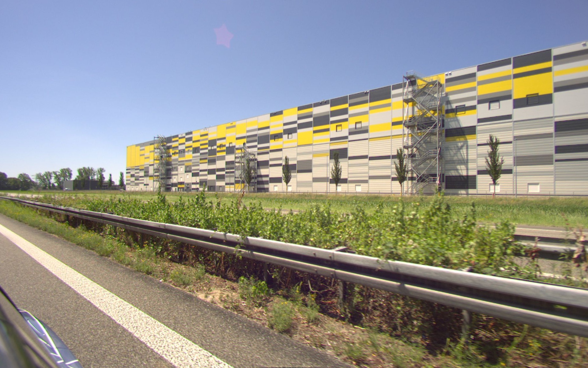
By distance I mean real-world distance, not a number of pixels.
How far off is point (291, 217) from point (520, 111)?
242 feet

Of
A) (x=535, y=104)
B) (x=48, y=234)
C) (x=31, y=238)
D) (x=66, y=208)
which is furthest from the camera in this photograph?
(x=535, y=104)

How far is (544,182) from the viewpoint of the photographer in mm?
58726

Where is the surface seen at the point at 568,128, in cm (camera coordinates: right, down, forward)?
(5173, -973, 5660)

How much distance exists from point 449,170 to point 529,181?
14714mm

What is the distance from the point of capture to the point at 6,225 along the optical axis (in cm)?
1250

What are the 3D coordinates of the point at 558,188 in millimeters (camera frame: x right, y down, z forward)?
(50550, 1051, 57453)

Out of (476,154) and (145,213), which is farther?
(476,154)

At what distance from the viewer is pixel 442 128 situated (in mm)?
71030

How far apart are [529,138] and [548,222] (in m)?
53.9

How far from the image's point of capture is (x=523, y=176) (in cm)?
6090

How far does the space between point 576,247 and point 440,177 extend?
74313mm

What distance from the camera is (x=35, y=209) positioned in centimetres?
1861

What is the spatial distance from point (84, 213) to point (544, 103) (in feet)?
250

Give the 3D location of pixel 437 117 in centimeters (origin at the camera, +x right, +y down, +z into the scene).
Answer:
(3481, -1501, 7187)

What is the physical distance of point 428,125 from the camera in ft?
239

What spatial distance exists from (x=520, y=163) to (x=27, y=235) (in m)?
75.3

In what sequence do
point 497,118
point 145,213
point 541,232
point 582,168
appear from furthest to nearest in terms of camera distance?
1. point 497,118
2. point 582,168
3. point 541,232
4. point 145,213

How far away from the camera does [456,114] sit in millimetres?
69277

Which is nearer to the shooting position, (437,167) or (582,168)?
(582,168)

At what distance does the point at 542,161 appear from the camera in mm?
59069

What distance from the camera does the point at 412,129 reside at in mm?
75630

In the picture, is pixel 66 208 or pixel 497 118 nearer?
pixel 66 208
